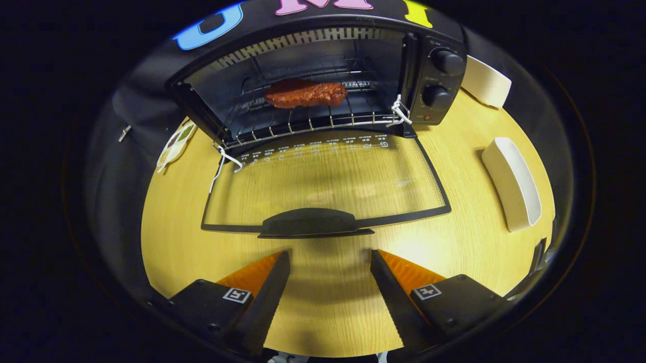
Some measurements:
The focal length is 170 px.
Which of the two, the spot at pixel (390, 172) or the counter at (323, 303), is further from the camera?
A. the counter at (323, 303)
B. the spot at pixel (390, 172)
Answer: B.
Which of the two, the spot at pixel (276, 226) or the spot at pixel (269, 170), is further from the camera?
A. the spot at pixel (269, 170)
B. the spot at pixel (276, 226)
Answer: A.
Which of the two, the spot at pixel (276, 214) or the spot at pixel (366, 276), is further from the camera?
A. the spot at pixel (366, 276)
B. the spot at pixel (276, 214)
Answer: B.
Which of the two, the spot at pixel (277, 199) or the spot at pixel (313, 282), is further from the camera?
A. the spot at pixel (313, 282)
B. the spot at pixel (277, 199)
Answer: B.
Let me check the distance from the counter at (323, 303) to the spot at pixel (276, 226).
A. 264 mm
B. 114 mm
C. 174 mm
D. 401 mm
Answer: B.
